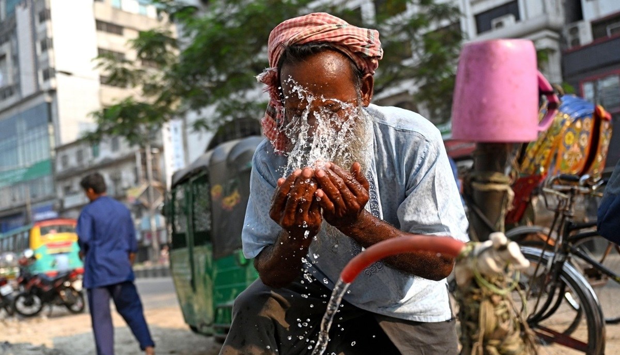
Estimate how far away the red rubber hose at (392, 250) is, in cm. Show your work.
Opposite edges: (341, 273), (464, 242)
Real size ≈ 21.2 cm
Apparent size = √((464 - 341)² + (273 - 242)²) = 127 px
Focal length ≈ 620 px
Distance from the camera = focal length × real size / apparent size = 620 × 21.2 / 127 = 103.5 cm
